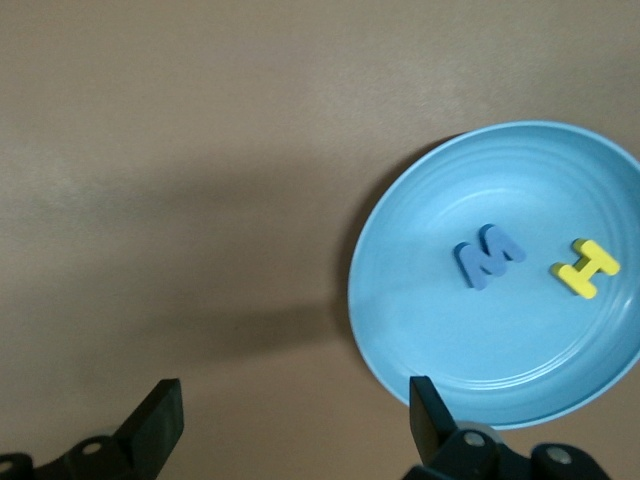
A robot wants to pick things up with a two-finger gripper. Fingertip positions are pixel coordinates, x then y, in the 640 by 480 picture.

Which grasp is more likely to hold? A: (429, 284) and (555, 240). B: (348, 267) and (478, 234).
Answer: A

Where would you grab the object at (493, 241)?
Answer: [[463, 222], [507, 286]]

